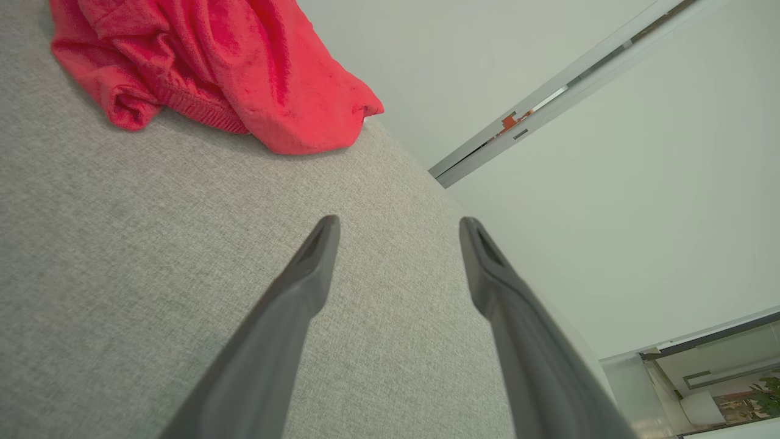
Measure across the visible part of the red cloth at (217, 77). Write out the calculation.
True size ≈ 20.1 cm
Endpoints: (74, 77), (354, 77)
Apparent size = 354 - 74 = 280 px
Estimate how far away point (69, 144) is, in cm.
13.9
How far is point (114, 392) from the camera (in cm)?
11.3
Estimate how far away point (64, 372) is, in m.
0.106
